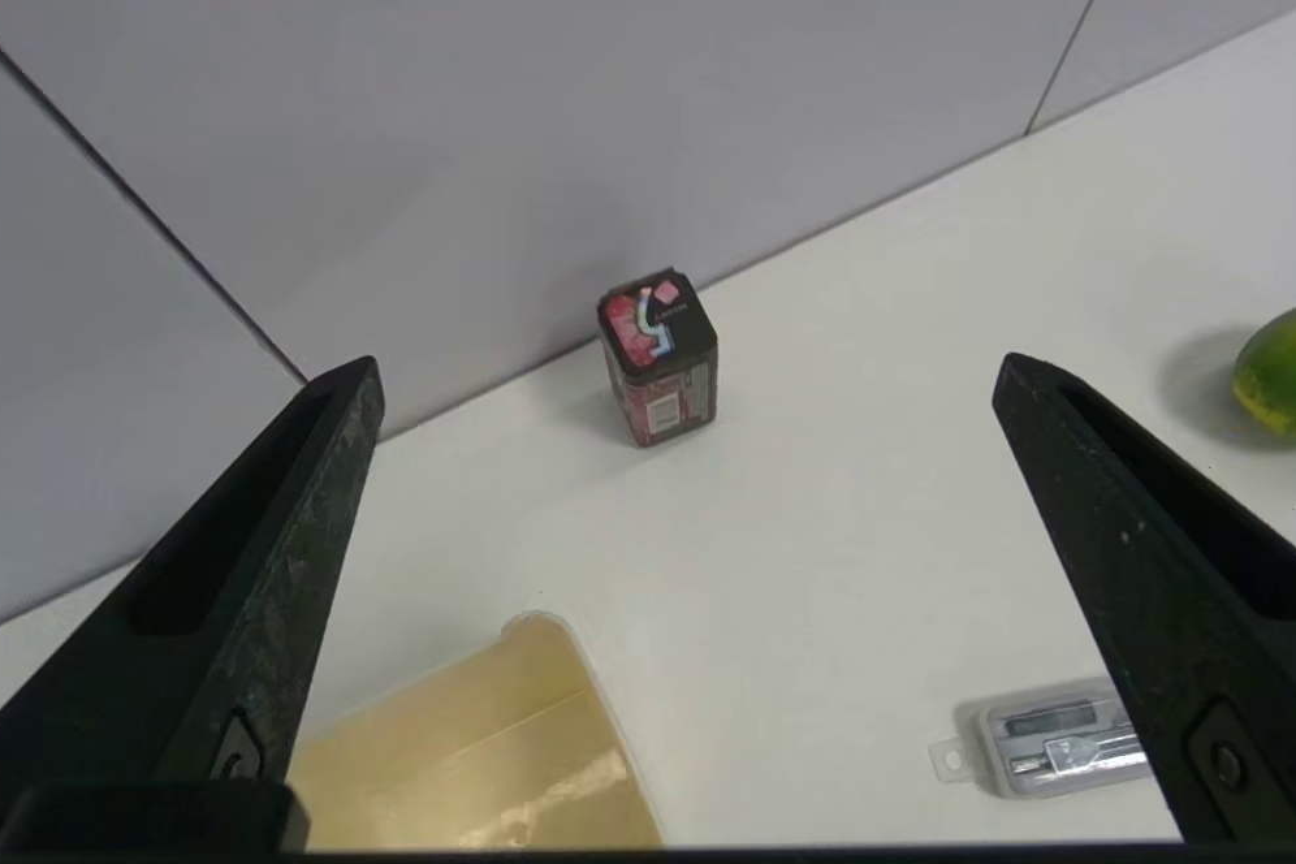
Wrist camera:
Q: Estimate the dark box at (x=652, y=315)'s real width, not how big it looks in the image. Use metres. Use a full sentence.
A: The physical width of the dark box at (x=652, y=315) comes out to 0.045 meters.
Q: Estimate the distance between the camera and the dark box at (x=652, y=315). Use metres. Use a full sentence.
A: Measured from the camera, the dark box at (x=652, y=315) is 0.347 meters away.
